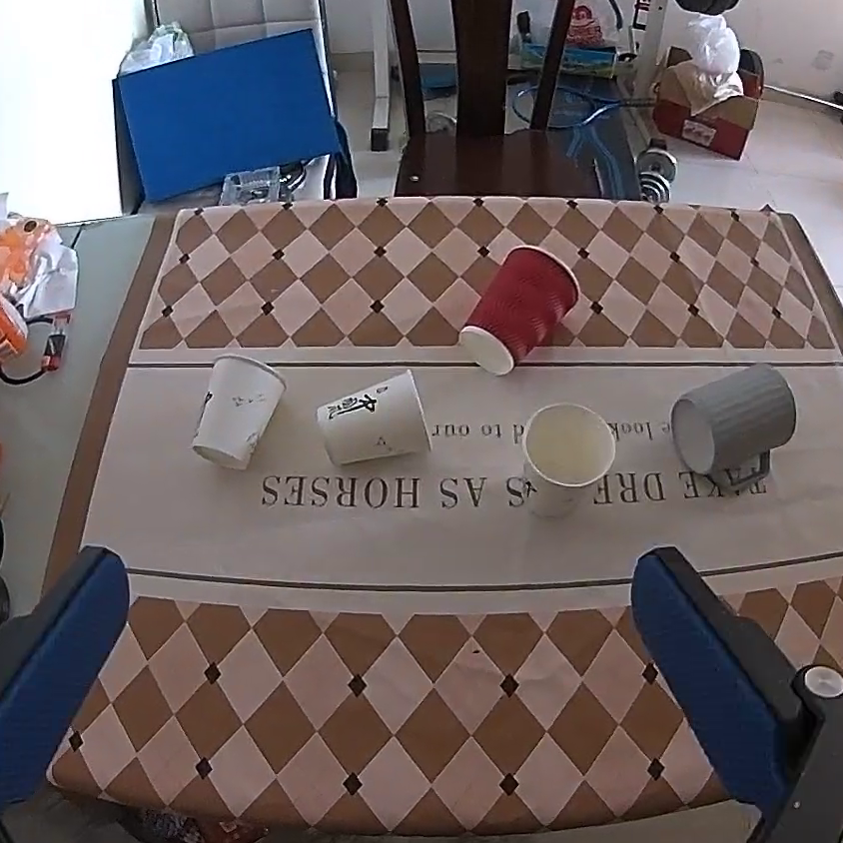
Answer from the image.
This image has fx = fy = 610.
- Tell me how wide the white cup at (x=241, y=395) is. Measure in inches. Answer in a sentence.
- Measured across, the white cup at (x=241, y=395) comes to 2.5 inches.
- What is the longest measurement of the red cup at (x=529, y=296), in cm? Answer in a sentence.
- The length of the red cup at (x=529, y=296) is about 13.1 centimeters.
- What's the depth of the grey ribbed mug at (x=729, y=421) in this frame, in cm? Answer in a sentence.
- From the lens, the grey ribbed mug at (x=729, y=421) is about 47.5 centimeters away.
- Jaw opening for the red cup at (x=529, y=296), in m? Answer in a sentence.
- Measured across, the red cup at (x=529, y=296) comes to 0.079 meters.
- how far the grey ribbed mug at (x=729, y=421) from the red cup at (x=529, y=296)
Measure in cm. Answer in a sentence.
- The grey ribbed mug at (x=729, y=421) and the red cup at (x=529, y=296) are 22.4 centimeters apart.
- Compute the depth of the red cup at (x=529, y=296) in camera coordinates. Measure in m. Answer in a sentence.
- Relative to the camera, the red cup at (x=529, y=296) sits at a depth of 0.575 meters.
